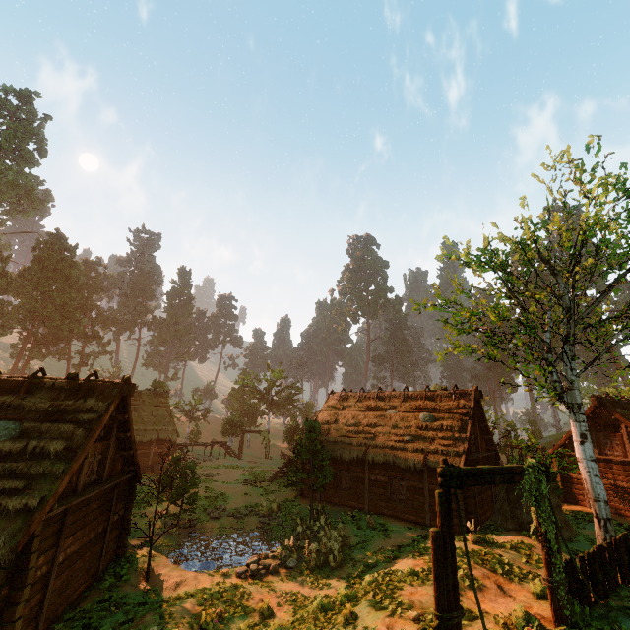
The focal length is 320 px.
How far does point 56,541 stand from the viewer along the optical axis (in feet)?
32.7

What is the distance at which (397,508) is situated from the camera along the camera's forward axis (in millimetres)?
19156

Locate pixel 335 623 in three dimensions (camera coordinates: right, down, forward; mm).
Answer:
(581, 8878, 9062)

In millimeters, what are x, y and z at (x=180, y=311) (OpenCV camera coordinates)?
(-32312, -829, 75750)

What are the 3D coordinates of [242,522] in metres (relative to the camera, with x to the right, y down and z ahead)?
(-4.72, 13.51, 20.53)

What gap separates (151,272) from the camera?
6931 centimetres

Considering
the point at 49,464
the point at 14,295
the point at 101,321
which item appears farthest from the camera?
the point at 101,321

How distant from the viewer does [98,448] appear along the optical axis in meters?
12.9

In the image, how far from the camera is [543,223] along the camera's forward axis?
55.3 ft

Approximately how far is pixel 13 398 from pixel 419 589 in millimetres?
15642

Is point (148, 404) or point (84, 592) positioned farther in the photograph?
point (148, 404)

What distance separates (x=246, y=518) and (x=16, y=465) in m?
15.3

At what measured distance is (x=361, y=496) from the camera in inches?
818

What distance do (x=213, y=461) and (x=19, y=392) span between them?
27.8 metres

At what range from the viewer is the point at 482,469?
24.9 ft

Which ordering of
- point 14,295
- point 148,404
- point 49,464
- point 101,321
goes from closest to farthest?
point 49,464
point 148,404
point 14,295
point 101,321

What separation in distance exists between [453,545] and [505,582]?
5.70m

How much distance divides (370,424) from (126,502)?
50.9ft

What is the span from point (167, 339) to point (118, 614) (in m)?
62.8

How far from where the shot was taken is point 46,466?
9766 mm

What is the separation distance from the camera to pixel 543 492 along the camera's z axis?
822cm

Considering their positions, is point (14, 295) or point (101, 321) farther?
point (101, 321)

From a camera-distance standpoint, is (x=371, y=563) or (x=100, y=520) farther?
(x=371, y=563)
